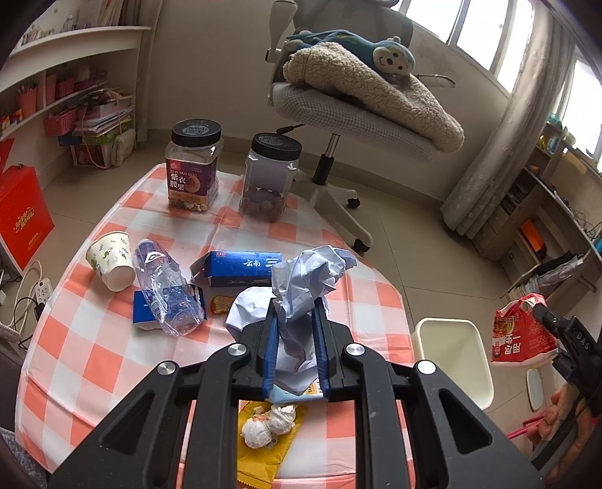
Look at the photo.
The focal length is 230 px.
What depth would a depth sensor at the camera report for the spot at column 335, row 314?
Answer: 36.4 centimeters
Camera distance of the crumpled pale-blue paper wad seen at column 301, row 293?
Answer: 11.3 centimeters
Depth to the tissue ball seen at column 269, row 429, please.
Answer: 19.3 centimeters
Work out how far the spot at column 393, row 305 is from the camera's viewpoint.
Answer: 41.0 centimeters
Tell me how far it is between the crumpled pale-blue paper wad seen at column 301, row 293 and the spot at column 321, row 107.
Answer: 44.1 centimeters
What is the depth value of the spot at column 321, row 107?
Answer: 41.5 centimeters
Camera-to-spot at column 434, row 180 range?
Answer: 132.4 centimeters
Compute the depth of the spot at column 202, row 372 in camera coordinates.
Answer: 6.5 centimeters
